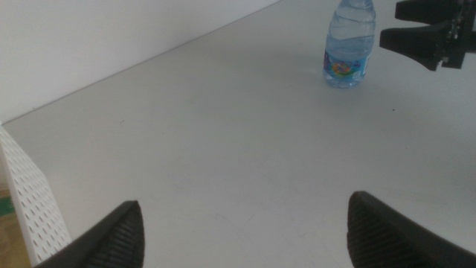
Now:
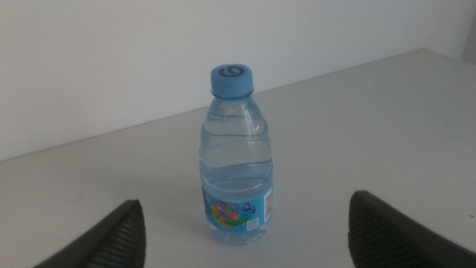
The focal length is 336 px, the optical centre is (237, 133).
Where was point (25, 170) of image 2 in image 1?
[74, 109]
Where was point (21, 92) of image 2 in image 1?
[54, 51]
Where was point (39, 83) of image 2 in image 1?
[66, 41]
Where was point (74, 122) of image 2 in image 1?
[98, 66]
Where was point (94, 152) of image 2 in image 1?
[120, 89]
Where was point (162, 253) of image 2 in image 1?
[186, 157]
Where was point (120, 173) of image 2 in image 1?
[144, 104]
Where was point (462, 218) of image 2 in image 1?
[389, 111]
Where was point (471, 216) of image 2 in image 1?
[396, 109]
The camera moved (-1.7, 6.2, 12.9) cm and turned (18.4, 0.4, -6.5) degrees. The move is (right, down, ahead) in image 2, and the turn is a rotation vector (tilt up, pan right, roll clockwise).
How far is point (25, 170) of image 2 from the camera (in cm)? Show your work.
In image 1: (74, 109)
Lens distortion: small
Corrected for the turn = (74, 109) rotated by (-18.4, -0.4, 6.5) degrees = (65, 199)
Shift in x = 65 - 25 = 40 px
Pixels from centre = 65 - 237 = -172 px
Depth = (focal length * move right - pixels from centre * move ahead) / shift = (336 * (-1.7) - (-172) * 12.9) / 40 = (-571.2 - (-2218.8)) / 40 = 1647.6 / 40 = 41.2 cm
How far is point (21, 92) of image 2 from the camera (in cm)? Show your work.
In image 1: (54, 51)
Lens distortion: small
Corrected for the turn = (54, 51) rotated by (-18.4, -0.4, 6.5) degrees = (61, 141)
Shift in y = 141 - 92 = 49 px
Pixels from centre = 141 - 133 = 8 px
Depth = (focal length * move down - pixels from centre * move ahead) / shift = (336 * 6.2 - 8 * 12.9) / 49 = (2083.2 - 103.2) / 49 = 1980 / 49 = 40.4 cm
